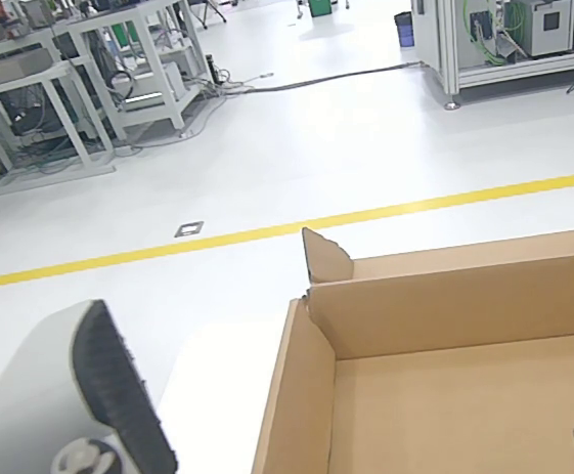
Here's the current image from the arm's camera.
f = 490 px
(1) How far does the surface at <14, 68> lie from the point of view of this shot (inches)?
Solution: 138.0 inches
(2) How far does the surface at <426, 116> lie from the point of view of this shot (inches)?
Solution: 114.4 inches
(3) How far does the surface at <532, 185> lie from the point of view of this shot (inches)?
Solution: 78.1 inches
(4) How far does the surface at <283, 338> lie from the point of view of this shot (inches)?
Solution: 13.0 inches
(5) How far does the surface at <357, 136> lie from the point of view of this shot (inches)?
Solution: 114.1 inches
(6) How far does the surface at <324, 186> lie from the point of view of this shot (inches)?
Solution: 97.0 inches
